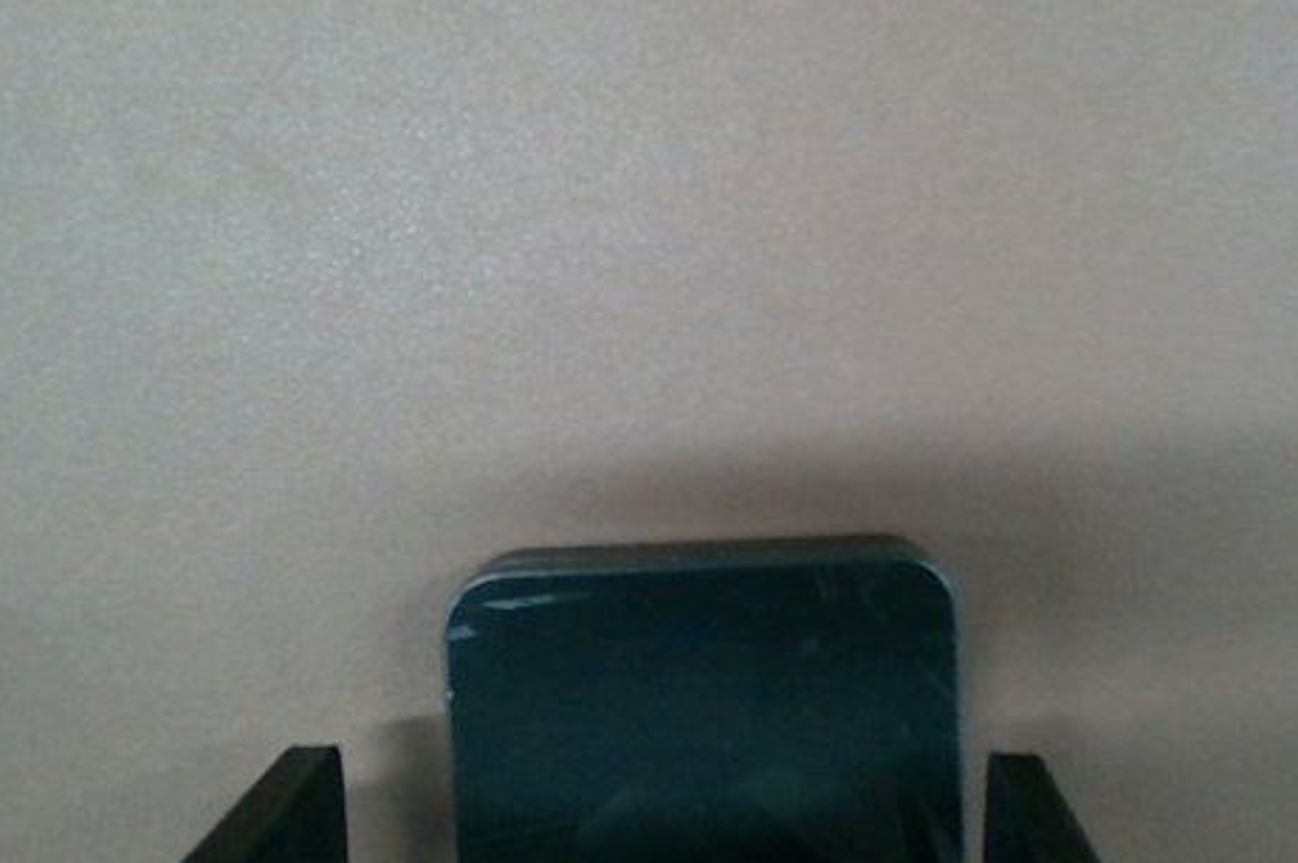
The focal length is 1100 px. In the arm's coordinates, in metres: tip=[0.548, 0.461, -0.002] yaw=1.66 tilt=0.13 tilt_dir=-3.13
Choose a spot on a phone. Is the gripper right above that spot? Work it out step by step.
Phone: pixel (712, 855)
Where the gripper would land: (674, 779)
Gap right in the picture: about 0.006 m
Gap up in the picture: about -0.008 m
Picture right, in the arm's axes = (cos(yaw), sin(yaw)) = (cos(1.66), sin(1.66)) = (-0.089, 0.996)
Picture up, in the arm's axes = (-sin(yaw), cos(yaw)) = (-0.996, -0.089)
Move = gap right * picture right + gap up * picture up = 0.006 * (-0.089, 0.996) + (-0.008) * (-0.996, -0.089) = (0.007, 0.007) m
New position = tip + move = (0.548, 0.461) + (0.007, 0.007) = (0.555, 0.468) m
Distance to move = sqrt(0.007^2 + 0.007^2) = 0.010 m
Lined up (within 0.02 m)? 0.010 < 0.02, so yes
